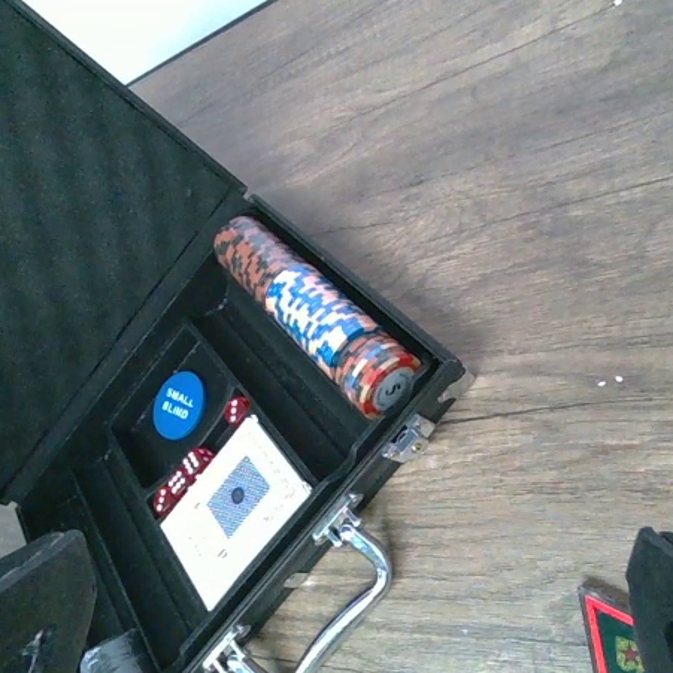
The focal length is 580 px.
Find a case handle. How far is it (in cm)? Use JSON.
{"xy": [343, 530], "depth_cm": 29.3}
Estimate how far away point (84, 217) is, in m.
0.371
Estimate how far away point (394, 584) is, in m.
0.296
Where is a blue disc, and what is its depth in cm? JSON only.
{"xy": [181, 402], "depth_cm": 40.2}
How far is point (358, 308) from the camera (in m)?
0.322
